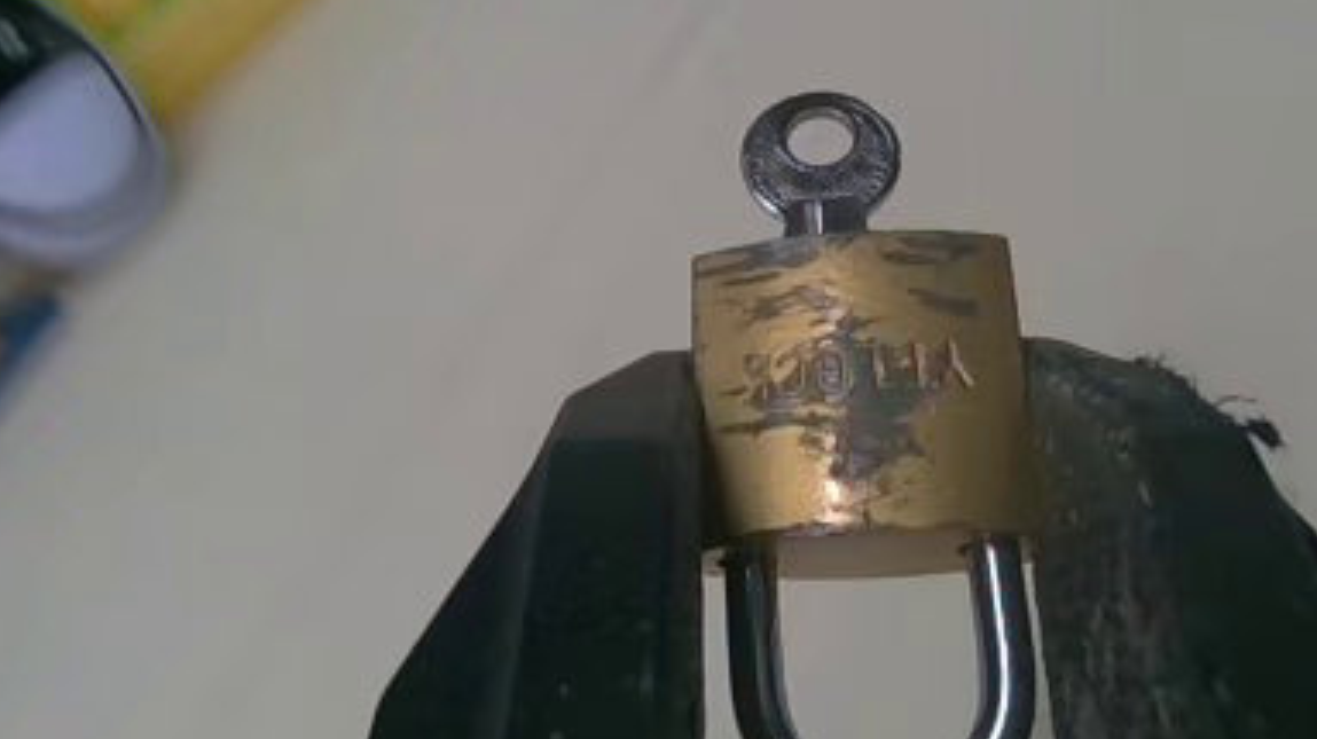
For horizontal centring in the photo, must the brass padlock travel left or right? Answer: Left.
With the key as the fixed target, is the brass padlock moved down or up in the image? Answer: Up.
